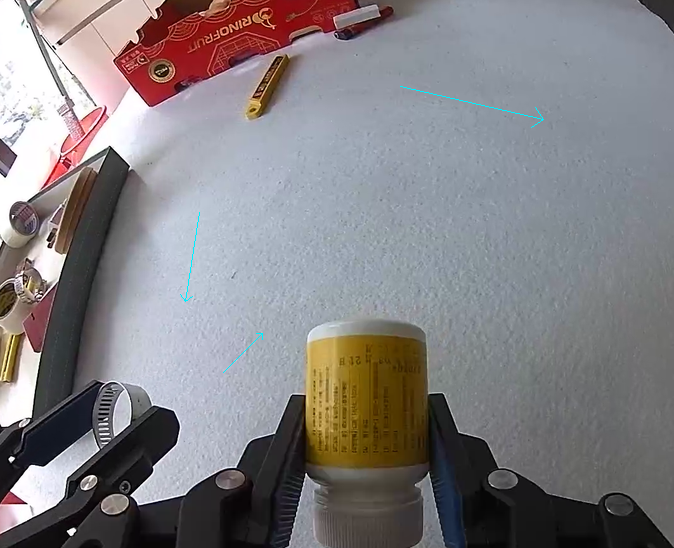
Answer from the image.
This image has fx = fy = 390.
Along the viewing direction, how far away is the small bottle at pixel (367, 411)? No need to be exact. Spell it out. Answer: ninety-one millimetres
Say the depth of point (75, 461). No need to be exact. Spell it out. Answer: two hundred thirteen millimetres
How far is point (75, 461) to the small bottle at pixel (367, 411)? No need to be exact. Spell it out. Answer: two hundred fifty-five millimetres
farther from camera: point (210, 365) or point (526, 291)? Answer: point (210, 365)
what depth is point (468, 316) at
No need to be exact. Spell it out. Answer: one hundred eighty-three millimetres
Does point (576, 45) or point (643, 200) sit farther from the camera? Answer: point (576, 45)
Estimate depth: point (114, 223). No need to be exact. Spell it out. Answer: three hundred twenty-six millimetres
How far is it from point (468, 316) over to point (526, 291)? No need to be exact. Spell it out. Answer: thirty-three millimetres
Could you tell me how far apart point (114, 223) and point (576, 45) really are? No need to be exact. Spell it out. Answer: four hundred fifty-seven millimetres
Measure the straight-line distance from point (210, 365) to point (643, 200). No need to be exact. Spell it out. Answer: two hundred seventy-seven millimetres
